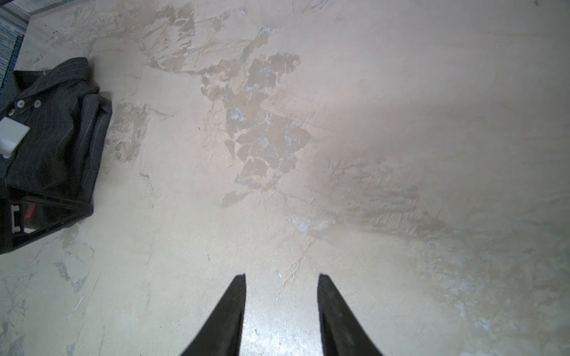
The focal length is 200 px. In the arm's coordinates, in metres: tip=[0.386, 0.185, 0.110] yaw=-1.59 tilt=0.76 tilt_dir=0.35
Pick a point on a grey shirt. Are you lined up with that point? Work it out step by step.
Grey shirt: at (55, 132)
Spot straight below the gripper: (312, 259)
Gap right in the image: about -0.358 m
Gap up in the image: about 0.149 m
Image right, in the arm's axes = (cos(yaw), sin(yaw)) = (cos(-1.59), sin(-1.59)) = (-0.019, -1.000)
Image up, in the arm's axes = (-sin(yaw), cos(yaw)) = (1.000, -0.019)
Move = gap right * image right + gap up * image up = -0.358 * (-0.019, -1.000) + 0.149 * (1.000, -0.019) = (0.156, 0.355) m
New position = tip + move = (0.386, 0.185) + (0.156, 0.355) = (0.542, 0.540) m
Length of the move = sqrt(0.156^2 + 0.355^2) = 0.388 m
Lined up (within 0.02 m)? 0.388 >= 0.02, so no
